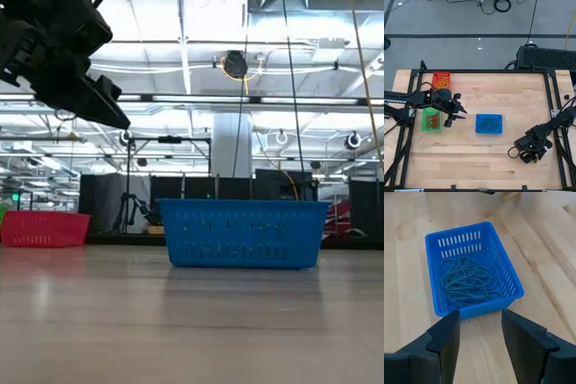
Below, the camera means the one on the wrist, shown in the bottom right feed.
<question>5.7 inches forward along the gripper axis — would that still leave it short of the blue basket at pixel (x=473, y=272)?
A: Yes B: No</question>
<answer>A</answer>
